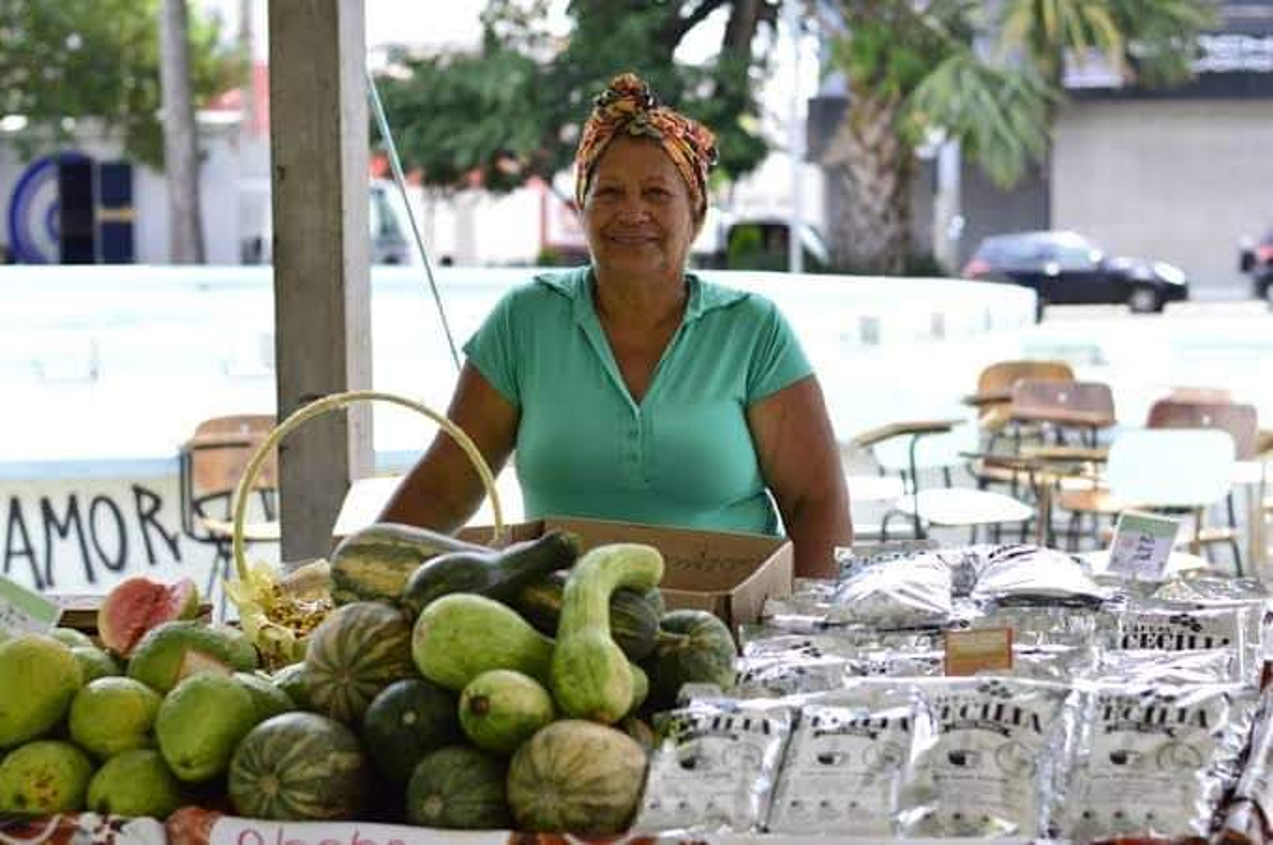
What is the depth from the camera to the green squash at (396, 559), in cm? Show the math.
Opposite edges: (331, 555), (482, 549)
Actual size across the line of sight ≈ 16.7 cm
Apparent size = √((482 - 331)² + (555 - 549)²) = 151 px
Focal length ≈ 1920 px
Distance from the camera = focal length × actual size / apparent size = 1920 × 16.7 / 151 = 212.3 cm
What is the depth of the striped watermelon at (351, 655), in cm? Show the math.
Opposite edges: (353, 602), (353, 724)
Actual size across the line of sight ≈ 12.5 cm
Apparent size = 724 - 602 = 122 px
Distance from the camera = focal length × actual size / apparent size = 1920 × 12.5 / 122 = 196.7 cm
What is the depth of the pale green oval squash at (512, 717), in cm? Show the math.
Opposite edges: (457, 714), (555, 713)
Actual size across the line of sight ≈ 9.4 cm
Apparent size = √((555 - 457)² + (714 - 713)²) = 98 px
Distance from the camera = focal length × actual size / apparent size = 1920 × 9.4 / 98 = 184.2 cm
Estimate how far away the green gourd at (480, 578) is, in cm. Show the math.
Opposite edges: (403, 592), (576, 560)
Actual size across the line of sight ≈ 18.5 cm
Apparent size = √((576 - 403)² + (592 - 560)²) = 176 px
Distance from the camera = focal length × actual size / apparent size = 1920 × 18.5 / 176 = 201.8 cm
